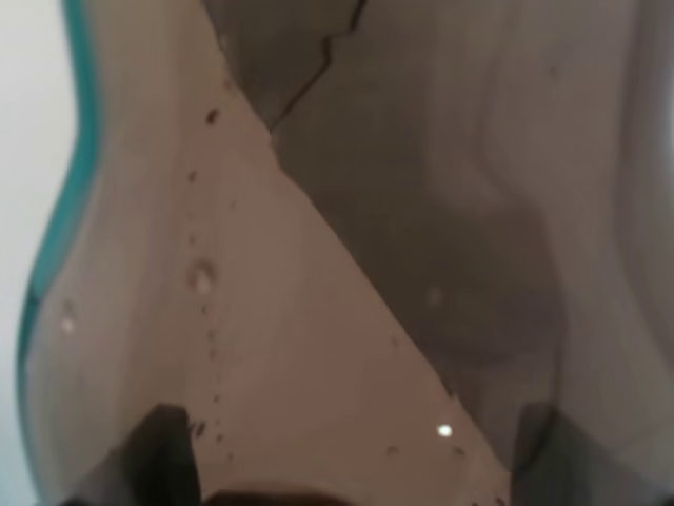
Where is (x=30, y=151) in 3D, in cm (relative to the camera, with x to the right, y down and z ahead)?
(-13.2, -4.4, 27.6)

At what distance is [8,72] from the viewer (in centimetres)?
28.3

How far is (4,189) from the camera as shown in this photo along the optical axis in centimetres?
26.7

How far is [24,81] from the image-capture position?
28.5 centimetres

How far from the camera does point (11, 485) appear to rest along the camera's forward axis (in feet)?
0.737

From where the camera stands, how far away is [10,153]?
0.896 ft

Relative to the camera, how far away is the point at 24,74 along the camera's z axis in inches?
11.26

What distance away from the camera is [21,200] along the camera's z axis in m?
0.267

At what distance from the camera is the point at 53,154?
0.912 feet

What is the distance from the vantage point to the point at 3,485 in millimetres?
223

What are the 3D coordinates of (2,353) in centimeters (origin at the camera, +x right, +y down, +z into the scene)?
(-12.6, 3.7, 24.3)

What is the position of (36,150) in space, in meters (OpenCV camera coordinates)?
(-0.130, -0.045, 0.277)
